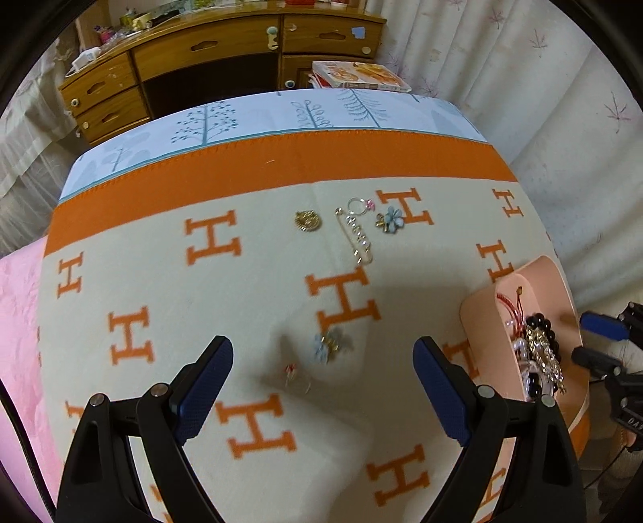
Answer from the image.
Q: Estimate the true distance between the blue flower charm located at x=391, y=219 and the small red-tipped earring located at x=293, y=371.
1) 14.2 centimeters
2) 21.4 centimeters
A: 1) 14.2 centimeters
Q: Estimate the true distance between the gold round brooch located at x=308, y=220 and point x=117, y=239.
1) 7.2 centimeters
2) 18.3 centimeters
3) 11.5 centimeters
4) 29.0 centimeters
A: 2) 18.3 centimeters
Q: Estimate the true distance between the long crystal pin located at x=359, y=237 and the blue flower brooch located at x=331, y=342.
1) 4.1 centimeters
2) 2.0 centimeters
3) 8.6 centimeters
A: 3) 8.6 centimeters
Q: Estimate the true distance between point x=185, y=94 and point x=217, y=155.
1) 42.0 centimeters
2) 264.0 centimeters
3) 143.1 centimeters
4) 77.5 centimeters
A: 4) 77.5 centimeters
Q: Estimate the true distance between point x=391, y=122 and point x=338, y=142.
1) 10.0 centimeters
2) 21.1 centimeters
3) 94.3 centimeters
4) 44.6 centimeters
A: 1) 10.0 centimeters
